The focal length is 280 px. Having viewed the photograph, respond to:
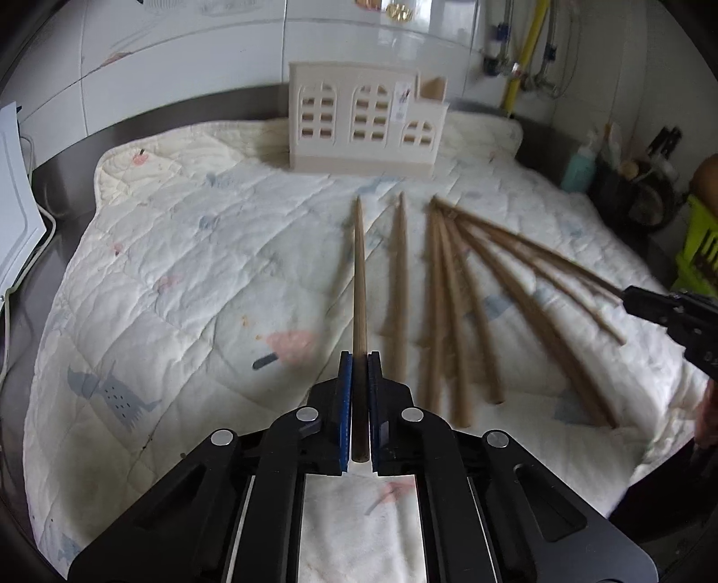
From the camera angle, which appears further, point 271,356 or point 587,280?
point 587,280

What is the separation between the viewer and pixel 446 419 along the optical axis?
0.123 m

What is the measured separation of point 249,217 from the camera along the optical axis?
23.6cm

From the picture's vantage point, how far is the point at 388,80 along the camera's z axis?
241mm

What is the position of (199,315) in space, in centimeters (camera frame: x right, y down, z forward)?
(-10.2, 1.6, 15.3)

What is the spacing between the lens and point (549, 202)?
0.356 metres

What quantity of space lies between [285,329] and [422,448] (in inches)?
4.26

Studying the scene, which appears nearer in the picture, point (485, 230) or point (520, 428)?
point (520, 428)

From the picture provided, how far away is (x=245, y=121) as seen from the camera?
30.5 cm

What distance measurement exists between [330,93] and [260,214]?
160mm

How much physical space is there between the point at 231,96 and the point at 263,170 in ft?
0.428

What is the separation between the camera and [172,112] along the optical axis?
0.255 metres

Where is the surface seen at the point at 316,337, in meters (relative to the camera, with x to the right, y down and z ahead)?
(-0.025, 0.027, 0.151)

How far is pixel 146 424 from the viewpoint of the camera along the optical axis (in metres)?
0.098

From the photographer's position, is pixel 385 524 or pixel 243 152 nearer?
pixel 385 524

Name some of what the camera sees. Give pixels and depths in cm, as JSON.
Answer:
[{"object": "cream utensil holder", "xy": [363, 125], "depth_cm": 28.1}, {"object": "white quilted mat", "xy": [179, 291], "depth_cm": 16.4}]

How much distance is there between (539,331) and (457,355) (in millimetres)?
74

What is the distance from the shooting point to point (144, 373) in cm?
11.8
